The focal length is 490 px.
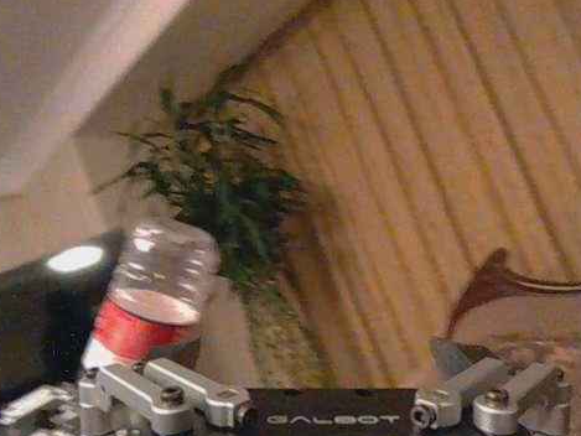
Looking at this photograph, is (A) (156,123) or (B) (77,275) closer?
(B) (77,275)

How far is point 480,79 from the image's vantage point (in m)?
2.083

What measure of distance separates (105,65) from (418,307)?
1.926 m

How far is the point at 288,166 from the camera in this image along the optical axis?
9.166ft

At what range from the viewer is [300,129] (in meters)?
2.706

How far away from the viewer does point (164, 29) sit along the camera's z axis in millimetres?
2107

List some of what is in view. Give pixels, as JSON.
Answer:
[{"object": "bottle", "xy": [156, 294]}]

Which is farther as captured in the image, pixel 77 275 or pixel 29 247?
pixel 29 247

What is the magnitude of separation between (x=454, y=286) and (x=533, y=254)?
0.395 m

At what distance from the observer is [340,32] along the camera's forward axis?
2.463 m

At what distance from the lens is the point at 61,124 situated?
8.533 ft

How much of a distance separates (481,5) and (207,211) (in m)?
1.447

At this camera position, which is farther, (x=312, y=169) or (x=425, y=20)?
(x=312, y=169)

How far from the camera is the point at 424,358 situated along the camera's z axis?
2408 millimetres

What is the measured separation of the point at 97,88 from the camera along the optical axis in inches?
93.61

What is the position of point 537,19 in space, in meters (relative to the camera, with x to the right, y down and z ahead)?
(0.972, -0.785, 1.918)

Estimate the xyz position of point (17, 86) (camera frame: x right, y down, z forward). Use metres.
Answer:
(-1.282, -0.621, 2.291)

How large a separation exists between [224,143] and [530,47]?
1371 millimetres
